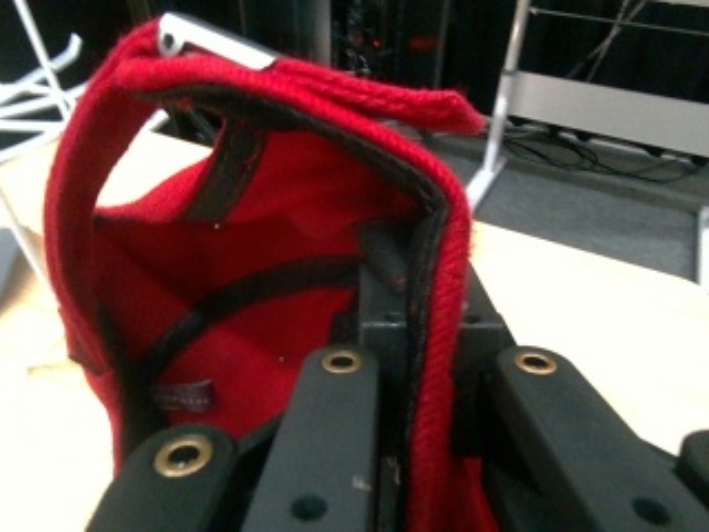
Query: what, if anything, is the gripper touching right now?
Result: it's touching the edge of a red fabric cap.
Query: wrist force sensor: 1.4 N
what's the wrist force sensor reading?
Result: 1.4 N
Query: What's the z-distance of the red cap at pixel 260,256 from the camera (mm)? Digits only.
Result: 163
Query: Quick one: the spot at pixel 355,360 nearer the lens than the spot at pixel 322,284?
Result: yes
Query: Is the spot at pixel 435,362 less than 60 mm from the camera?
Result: no
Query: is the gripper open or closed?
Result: closed on the fabric edge
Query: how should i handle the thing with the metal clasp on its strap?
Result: gently, without stretching the fabric
